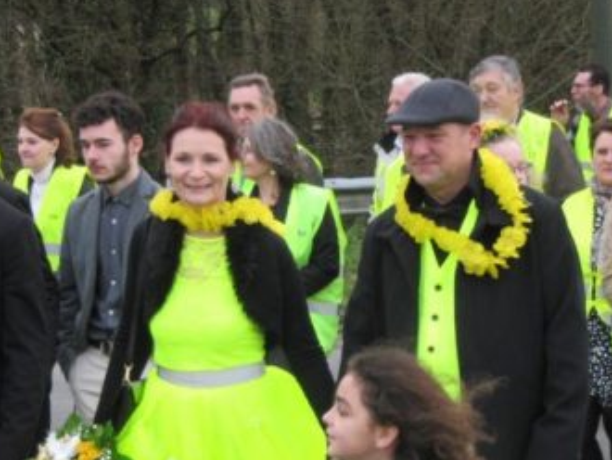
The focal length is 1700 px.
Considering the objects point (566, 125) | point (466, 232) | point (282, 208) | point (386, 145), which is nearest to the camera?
point (466, 232)

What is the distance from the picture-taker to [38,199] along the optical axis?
8.95 meters

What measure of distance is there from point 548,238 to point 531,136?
370 cm

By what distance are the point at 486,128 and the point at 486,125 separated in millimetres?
97

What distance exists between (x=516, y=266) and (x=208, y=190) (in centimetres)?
111

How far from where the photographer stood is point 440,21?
2071 centimetres

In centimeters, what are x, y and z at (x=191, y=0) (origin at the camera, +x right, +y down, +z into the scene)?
(-135, -271, 2043)

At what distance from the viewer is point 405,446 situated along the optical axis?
3.98 m

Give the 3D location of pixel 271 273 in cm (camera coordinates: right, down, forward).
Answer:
(-11, 14, 543)

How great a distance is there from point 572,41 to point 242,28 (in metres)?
4.04

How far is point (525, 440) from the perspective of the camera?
15.9ft

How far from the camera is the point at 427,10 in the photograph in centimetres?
2063

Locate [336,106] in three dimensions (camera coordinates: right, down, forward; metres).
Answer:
(0.37, -1.49, 20.69)

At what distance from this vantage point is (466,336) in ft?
15.9

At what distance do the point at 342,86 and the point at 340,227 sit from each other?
12.8 metres

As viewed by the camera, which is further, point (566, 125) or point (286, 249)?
point (566, 125)

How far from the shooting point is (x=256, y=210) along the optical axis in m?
5.50

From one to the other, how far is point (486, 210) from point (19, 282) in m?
1.47

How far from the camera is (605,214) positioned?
6.83 metres

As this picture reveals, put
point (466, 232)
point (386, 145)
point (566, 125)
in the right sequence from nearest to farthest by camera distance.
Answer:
point (466, 232) → point (386, 145) → point (566, 125)

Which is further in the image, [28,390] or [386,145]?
[386,145]

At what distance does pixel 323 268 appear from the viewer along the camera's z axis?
24.6 feet

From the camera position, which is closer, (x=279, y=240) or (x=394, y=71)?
(x=279, y=240)
